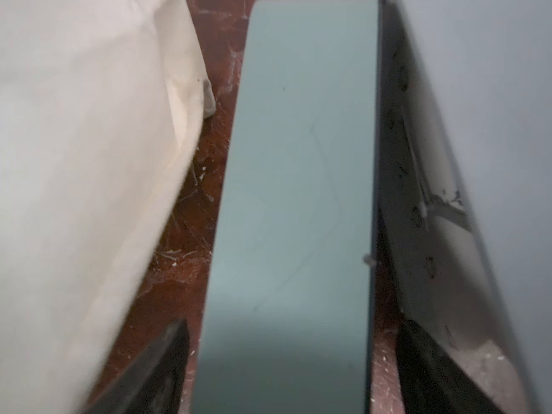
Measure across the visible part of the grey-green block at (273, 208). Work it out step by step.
Real size: about 4.1 cm
Edges: (220, 206), (373, 212)
Size in the image = sqrt((373 - 220)^2 + (212 - 206)^2) = 153 px
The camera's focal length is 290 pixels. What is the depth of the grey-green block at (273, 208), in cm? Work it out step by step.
Depth = focal length * real size / size in the image = 290 * 4.1 / 153 = 7.8 cm
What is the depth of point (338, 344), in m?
0.066
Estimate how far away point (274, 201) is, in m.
0.078
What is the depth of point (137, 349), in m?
0.178
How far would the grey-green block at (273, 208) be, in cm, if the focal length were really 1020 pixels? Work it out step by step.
Depth = focal length * real size / size in the image = 1020 * 4.1 / 153 = 27.3 cm
